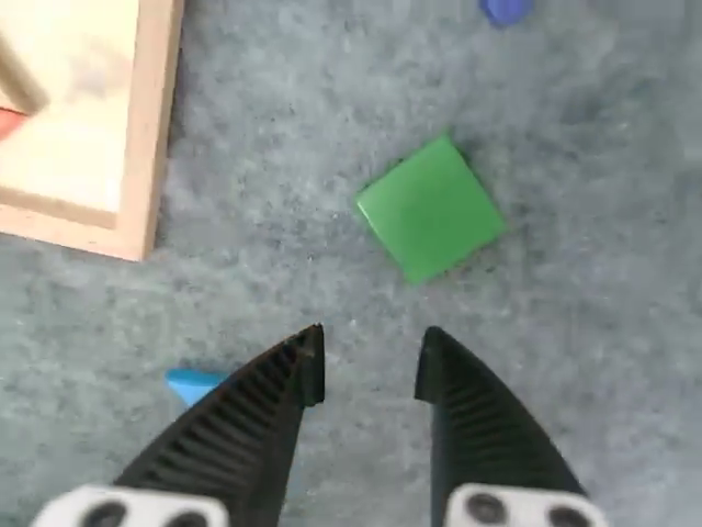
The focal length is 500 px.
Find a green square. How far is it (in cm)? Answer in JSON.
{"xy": [429, 206], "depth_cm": 15.5}
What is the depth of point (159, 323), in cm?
17.8
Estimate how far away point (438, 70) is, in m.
0.150
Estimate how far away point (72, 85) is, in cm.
14.9
